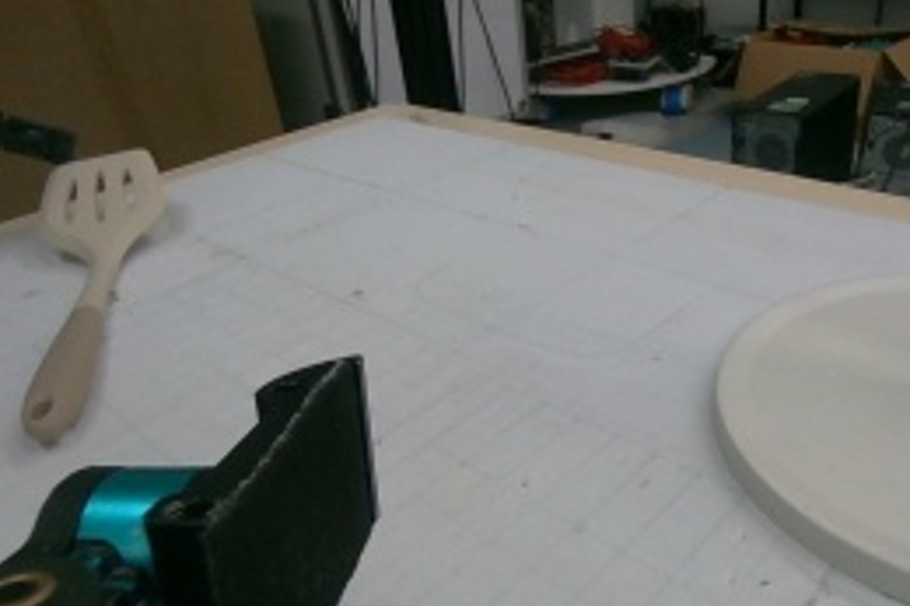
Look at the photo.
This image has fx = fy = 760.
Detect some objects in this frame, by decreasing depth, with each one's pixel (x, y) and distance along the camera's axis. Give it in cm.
1. black computer tower: [803, 124]; 167.3 cm
2. beige slotted spatula: [96, 208]; 50.9 cm

